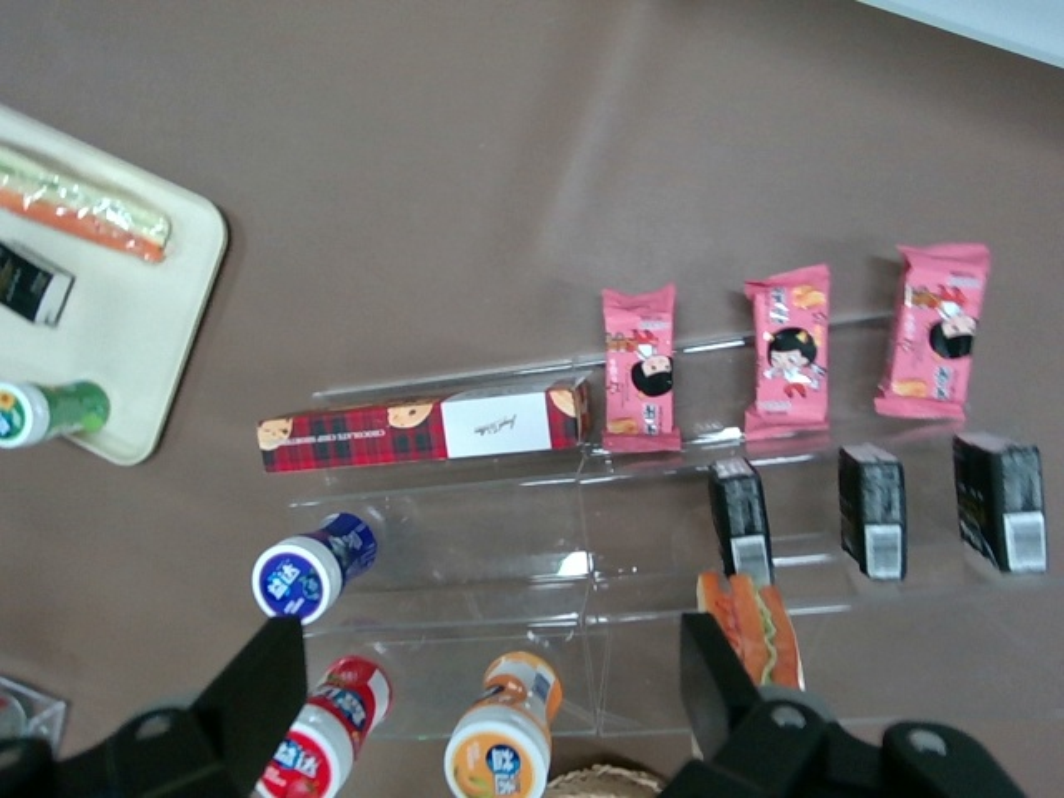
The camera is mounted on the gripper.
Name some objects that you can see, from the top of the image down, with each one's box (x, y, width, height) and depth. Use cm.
- white tray: [0, 106, 228, 360], 60.6 cm
- wrapped sandwich: [0, 143, 171, 120], 59.2 cm
- pink snack packet: [874, 243, 117, 176], 42.7 cm
- black box: [0, 243, 73, 83], 59.0 cm
- pink snack packet: [745, 264, 85, 177], 44.5 cm
- pink snack packet: [602, 284, 80, 168], 46.4 cm
- clear acrylic display rack: [289, 316, 775, 424], 54.9 cm
- red plaid cookie box: [258, 372, 332, 100], 43.5 cm
- green bottle: [0, 381, 110, 68], 53.4 cm
- black box: [953, 432, 94, 140], 36.1 cm
- black box: [838, 444, 70, 136], 37.1 cm
- black box: [708, 457, 67, 128], 38.4 cm
- wrapped sandwich: [697, 572, 106, 118], 34.8 cm

